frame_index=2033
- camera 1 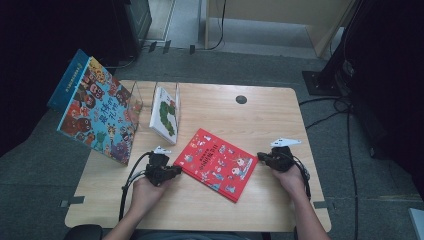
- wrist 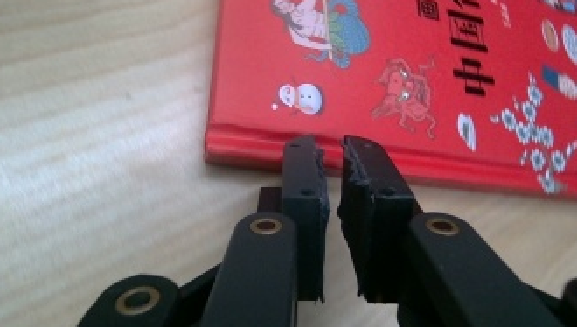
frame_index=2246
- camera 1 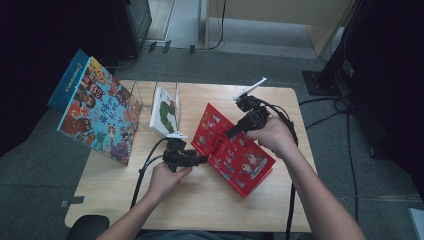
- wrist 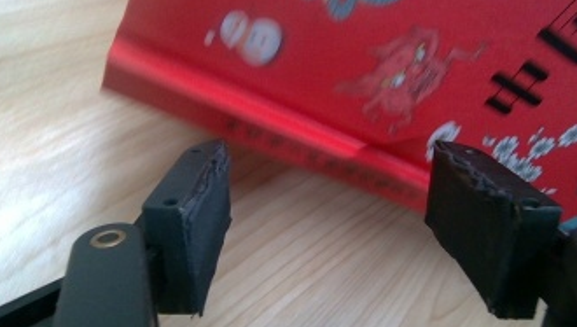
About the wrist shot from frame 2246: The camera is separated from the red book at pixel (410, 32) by 101 mm.
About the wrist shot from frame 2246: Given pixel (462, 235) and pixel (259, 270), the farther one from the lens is pixel (259, 270).
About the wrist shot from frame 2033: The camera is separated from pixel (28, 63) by 102 mm.
